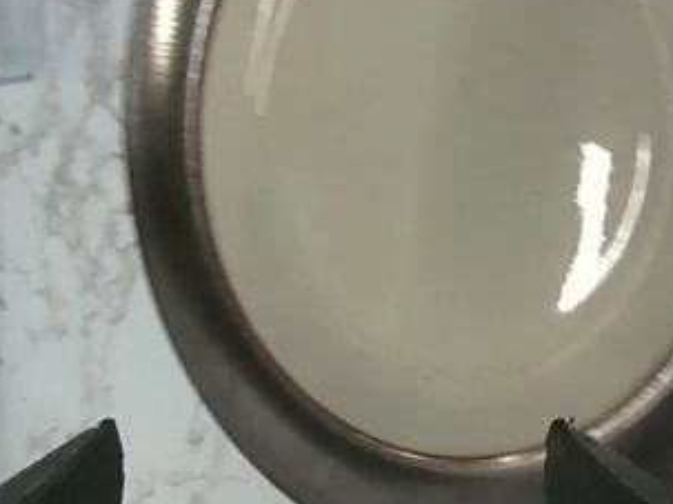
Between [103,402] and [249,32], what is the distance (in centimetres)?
19.4

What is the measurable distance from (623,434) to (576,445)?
0.252 ft

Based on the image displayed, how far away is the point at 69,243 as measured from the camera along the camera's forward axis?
1.282ft

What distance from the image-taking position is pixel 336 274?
0.881 feet

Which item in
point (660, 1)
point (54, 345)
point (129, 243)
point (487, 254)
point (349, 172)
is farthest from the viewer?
point (54, 345)

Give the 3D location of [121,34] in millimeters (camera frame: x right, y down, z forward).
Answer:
(-84, -84, 348)

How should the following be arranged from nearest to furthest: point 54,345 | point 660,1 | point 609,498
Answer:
1. point 609,498
2. point 660,1
3. point 54,345

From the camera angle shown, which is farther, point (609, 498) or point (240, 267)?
point (240, 267)

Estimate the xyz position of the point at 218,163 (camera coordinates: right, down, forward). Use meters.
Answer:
(-0.039, -0.029, 0.289)

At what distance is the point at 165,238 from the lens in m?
0.294

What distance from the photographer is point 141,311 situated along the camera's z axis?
362 mm

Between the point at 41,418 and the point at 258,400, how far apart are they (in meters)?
0.203

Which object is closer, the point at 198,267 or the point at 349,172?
the point at 349,172

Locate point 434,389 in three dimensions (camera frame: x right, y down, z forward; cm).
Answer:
(2.8, 3.9, 24.4)

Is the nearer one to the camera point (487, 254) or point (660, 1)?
point (660, 1)

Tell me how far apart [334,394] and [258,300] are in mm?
42

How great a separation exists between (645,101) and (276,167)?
0.389 feet

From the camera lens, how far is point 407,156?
0.248 m

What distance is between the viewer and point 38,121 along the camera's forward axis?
1.301 ft

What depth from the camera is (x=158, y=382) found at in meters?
0.359

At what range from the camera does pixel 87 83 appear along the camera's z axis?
1.206 feet

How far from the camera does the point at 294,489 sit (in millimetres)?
257

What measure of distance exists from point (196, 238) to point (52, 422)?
0.599 feet
